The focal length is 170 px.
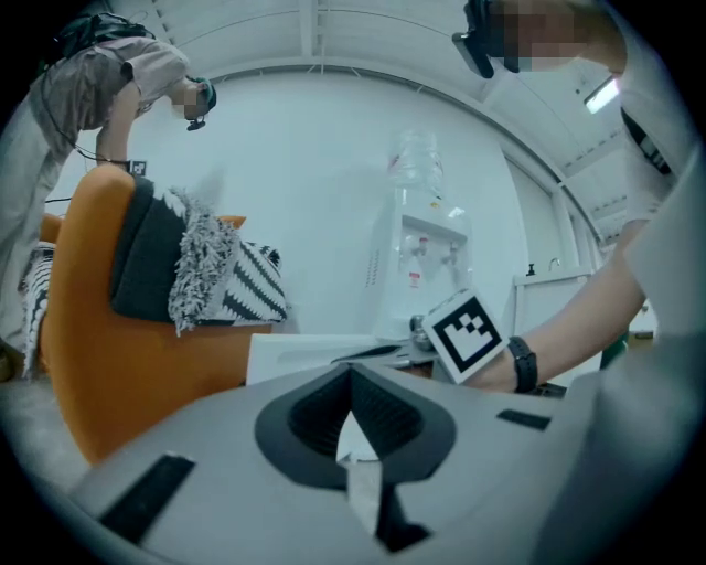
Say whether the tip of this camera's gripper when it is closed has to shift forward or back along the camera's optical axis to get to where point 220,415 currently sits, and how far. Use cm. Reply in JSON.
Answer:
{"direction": "back", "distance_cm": 6.8}

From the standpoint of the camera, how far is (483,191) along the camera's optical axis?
3.056 feet

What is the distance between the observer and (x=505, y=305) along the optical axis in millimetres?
823

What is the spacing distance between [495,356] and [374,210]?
0.807 m

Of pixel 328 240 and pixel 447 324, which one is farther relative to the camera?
pixel 328 240

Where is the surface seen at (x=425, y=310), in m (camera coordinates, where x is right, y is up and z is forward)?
(0.210, -0.082, 0.453)

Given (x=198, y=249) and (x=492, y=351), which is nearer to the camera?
(x=492, y=351)

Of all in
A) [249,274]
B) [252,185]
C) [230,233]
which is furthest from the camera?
[252,185]

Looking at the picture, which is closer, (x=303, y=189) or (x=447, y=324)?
(x=447, y=324)

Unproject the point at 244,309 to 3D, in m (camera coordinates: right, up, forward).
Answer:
(-0.223, -0.056, 0.306)

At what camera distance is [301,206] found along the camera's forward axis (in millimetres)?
758

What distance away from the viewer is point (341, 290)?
724mm

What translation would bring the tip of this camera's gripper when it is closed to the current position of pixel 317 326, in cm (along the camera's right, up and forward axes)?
(-15.9, -13.5, 58.4)

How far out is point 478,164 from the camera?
977 mm

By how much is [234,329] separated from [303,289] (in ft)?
1.243

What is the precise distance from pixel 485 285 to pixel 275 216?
1.202m

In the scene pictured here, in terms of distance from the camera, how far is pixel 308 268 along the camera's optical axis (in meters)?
0.722

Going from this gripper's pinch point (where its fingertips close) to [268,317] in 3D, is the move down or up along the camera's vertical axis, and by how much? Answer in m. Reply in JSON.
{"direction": "down", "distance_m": 0.044}

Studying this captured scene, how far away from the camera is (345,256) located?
747mm

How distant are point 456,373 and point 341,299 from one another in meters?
0.618

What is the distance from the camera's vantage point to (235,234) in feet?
0.919

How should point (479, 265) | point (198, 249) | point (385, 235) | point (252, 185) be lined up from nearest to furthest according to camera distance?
point (198, 249) < point (385, 235) < point (252, 185) < point (479, 265)

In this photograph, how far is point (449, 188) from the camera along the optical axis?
0.884 m

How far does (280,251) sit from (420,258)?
0.588 metres

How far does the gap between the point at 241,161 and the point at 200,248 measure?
3.285 feet

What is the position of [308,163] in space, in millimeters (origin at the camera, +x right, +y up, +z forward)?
(-245, 661, 798)

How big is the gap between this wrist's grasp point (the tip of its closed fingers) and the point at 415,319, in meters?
0.112
